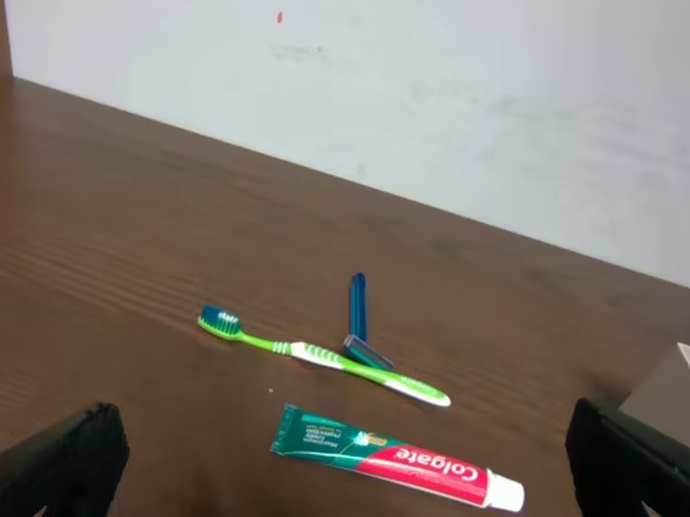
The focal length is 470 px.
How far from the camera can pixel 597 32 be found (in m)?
0.49

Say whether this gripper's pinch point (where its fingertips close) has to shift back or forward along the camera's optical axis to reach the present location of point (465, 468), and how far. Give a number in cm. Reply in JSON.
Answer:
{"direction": "forward", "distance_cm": 17.0}

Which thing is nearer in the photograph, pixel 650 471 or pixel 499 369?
pixel 650 471

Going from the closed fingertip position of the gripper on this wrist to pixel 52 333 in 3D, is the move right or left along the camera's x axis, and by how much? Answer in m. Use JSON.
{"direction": "left", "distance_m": 0.184}

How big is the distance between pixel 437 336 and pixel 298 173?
30.1 cm

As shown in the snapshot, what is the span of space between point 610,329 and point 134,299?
45.0 centimetres

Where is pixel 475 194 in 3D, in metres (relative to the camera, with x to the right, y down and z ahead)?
(0.166, -0.082, 0.601)

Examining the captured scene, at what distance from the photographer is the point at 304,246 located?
1.501ft

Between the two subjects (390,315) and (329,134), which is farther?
(329,134)

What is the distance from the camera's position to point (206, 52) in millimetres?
569

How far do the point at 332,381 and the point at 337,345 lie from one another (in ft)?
0.12

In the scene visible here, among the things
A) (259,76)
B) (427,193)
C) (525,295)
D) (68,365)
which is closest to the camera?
(68,365)

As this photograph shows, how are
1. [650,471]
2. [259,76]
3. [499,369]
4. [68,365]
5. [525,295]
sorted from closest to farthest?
1. [650,471]
2. [68,365]
3. [499,369]
4. [525,295]
5. [259,76]

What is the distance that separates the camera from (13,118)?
0.53 m

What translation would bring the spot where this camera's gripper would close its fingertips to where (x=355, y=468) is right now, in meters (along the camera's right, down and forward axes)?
(0.009, 0.085, 0.168)

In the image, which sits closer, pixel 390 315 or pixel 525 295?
pixel 390 315

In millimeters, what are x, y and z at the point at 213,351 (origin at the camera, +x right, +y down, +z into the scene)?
(-90, 63, 316)

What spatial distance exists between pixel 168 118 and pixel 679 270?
69.9cm

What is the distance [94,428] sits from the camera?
84mm

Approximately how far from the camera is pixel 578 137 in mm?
545

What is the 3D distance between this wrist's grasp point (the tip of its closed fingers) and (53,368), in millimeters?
247

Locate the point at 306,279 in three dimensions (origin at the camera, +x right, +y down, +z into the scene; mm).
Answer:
(-34, 19, 413)

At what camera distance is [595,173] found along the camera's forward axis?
1.846 ft

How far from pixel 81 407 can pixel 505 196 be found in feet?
1.69

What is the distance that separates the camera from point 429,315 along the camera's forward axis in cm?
41.5

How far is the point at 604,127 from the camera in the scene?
0.54 m

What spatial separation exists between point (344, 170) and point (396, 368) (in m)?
0.33
